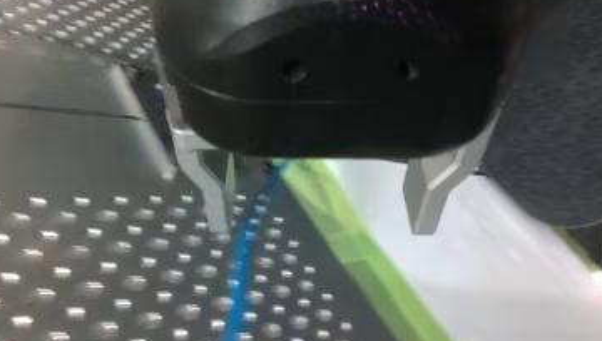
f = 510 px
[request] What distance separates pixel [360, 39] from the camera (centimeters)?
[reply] It's roughly 7 cm from the lens.
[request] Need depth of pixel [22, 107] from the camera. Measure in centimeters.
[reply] Estimated at 27 cm.
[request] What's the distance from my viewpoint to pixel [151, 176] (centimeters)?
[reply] Approximately 28 cm.
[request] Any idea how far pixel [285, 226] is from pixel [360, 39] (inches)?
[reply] Around 10 in, point to point.
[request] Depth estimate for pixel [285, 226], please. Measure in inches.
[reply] The depth is 13 in.
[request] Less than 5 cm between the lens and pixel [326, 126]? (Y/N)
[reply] N
